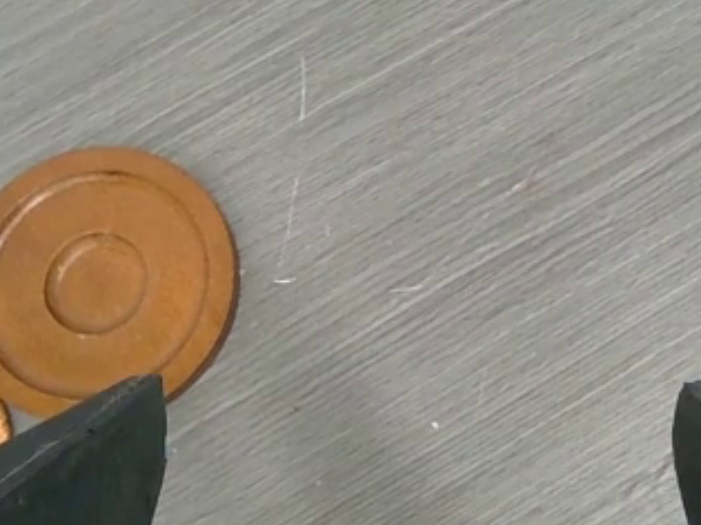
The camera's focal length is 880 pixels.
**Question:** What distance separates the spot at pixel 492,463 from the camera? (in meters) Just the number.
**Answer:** 0.315

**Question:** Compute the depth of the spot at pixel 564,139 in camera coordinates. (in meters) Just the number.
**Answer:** 0.347

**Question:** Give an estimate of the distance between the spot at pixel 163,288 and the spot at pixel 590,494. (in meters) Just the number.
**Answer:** 0.177

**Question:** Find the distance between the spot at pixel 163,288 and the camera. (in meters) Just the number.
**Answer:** 0.340

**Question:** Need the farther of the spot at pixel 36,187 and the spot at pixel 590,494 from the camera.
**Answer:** spot at pixel 36,187

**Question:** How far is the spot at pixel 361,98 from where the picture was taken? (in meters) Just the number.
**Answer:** 0.361

